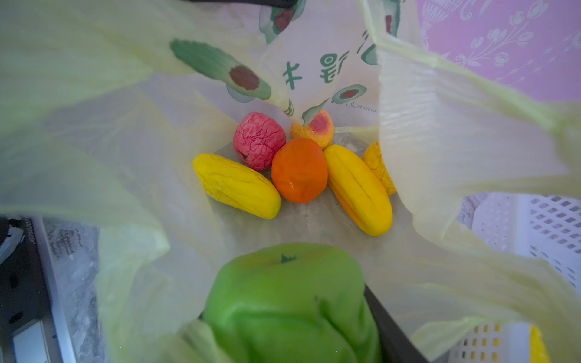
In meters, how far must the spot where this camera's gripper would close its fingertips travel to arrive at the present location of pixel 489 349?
0.174

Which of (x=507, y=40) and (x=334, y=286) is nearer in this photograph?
(x=334, y=286)

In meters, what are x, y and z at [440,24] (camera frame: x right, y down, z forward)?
(0.328, -0.315, 0.449)

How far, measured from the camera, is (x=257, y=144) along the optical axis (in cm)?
25.5

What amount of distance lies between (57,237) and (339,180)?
333 millimetres

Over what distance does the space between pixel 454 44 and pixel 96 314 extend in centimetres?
72.3

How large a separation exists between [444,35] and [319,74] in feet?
1.536

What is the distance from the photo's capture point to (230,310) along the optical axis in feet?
0.199

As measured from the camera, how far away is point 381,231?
241 millimetres

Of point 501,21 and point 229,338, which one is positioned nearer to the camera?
point 229,338

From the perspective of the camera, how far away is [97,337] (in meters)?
0.195

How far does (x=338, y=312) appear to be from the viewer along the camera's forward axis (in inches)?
2.40

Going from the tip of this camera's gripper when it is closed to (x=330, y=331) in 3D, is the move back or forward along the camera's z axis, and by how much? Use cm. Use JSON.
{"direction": "back", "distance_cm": 3.7}

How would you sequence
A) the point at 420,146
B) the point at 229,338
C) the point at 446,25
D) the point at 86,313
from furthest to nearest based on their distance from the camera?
the point at 446,25, the point at 86,313, the point at 420,146, the point at 229,338

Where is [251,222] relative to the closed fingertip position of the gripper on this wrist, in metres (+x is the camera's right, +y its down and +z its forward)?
(-0.051, 0.004, 0.166)

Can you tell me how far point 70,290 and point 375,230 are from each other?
1.094ft

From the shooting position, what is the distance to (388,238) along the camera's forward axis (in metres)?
0.270

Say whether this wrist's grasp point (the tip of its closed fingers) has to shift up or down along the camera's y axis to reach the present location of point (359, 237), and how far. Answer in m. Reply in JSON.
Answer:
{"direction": "down", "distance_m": 0.024}

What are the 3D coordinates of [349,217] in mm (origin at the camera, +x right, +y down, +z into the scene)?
(78, 52, 278)

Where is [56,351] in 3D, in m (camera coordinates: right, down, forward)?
(-0.219, 0.152, 0.189)

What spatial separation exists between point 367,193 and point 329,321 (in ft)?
0.665

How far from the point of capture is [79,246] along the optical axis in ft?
0.750

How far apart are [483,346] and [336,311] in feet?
0.620

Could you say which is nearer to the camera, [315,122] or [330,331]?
[330,331]

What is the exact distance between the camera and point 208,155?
10.00 inches

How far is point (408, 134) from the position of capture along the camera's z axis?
0.124 meters

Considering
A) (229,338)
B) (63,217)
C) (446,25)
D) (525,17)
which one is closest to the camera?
(229,338)
